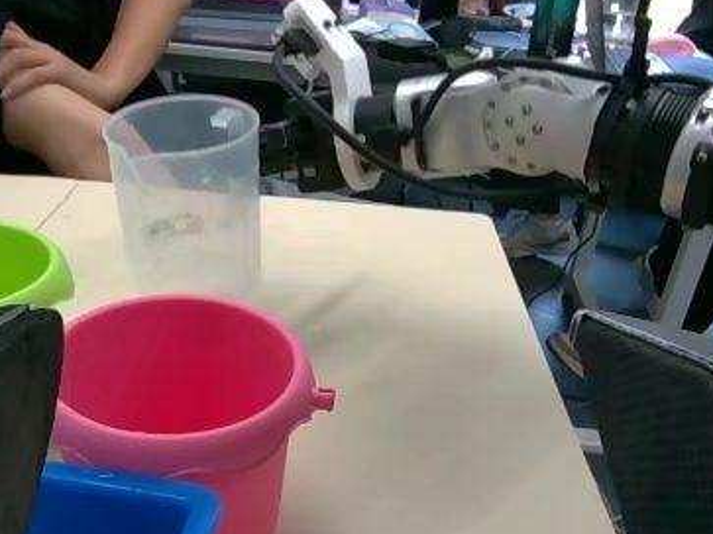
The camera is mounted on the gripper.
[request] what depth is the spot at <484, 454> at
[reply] Approximately 0.441 meters.
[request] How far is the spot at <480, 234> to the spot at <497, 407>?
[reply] Approximately 0.278 meters.
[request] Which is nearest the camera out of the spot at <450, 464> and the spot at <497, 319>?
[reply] The spot at <450, 464>.
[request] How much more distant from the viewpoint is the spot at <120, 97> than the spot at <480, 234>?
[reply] Approximately 0.296 meters.
